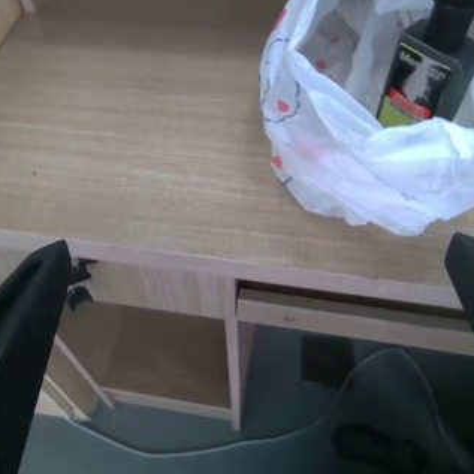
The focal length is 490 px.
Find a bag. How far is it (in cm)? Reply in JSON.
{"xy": [398, 177], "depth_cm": 27.5}
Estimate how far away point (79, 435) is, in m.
0.919
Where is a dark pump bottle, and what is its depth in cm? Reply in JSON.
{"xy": [438, 56], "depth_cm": 34.3}
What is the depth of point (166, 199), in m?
0.395
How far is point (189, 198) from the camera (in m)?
0.394
